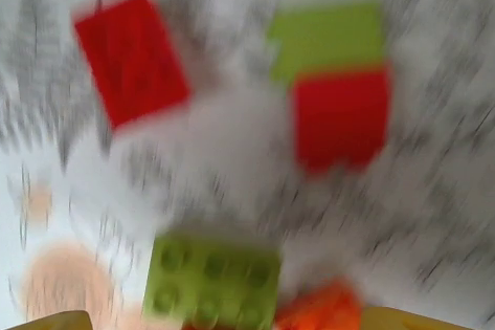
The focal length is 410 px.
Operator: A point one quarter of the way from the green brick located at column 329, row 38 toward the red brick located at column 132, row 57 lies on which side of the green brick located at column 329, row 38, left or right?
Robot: left
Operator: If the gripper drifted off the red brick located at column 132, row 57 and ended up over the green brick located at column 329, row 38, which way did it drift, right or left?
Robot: right
